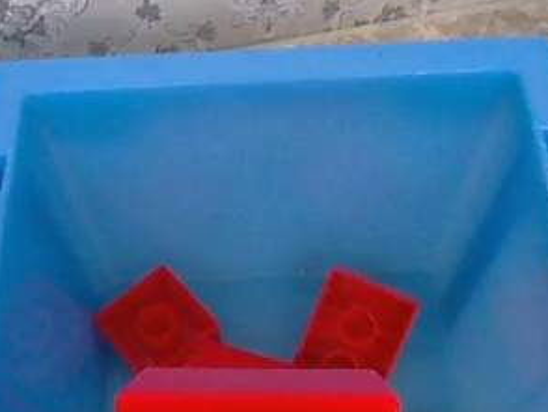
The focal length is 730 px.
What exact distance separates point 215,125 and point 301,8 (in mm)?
176

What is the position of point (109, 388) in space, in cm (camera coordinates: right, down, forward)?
(-5.9, 6.5, 25.5)

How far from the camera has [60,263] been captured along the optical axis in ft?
0.708

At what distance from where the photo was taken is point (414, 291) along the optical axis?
27.5cm

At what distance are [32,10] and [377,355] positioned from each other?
214 millimetres

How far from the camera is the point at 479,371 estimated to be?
23.0 centimetres

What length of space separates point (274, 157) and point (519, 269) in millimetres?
75

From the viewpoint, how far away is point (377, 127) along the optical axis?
0.687 ft

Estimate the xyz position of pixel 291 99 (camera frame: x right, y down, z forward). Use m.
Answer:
(0.005, -0.028, 0.199)

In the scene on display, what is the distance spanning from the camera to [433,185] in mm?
231

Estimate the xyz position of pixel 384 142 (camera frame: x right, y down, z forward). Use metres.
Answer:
(0.032, -0.018, 0.215)

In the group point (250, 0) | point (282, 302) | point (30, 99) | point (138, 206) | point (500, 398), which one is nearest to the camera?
point (30, 99)

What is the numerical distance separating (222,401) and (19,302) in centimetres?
12.4

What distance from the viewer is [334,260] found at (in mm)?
263

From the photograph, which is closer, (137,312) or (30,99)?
(30,99)

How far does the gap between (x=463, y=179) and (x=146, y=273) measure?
0.378 ft

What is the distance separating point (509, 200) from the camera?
7.99 inches

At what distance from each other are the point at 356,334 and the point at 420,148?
0.220ft

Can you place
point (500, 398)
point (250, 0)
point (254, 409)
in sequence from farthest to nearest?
point (250, 0) → point (500, 398) → point (254, 409)

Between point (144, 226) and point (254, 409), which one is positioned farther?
point (144, 226)

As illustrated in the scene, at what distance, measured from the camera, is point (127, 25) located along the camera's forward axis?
0.346 metres

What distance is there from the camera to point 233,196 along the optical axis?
0.233m
